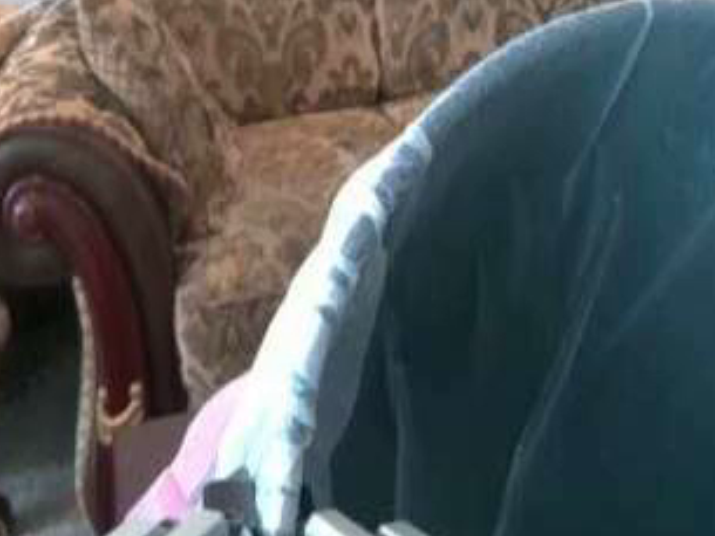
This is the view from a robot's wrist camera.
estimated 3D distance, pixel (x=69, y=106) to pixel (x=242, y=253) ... 1 foot
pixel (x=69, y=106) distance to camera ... 4 feet
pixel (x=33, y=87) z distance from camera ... 4 feet
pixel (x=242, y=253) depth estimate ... 4 feet
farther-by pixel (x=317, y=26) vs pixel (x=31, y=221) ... 2 feet
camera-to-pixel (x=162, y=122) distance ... 4 feet
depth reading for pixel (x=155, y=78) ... 4 feet
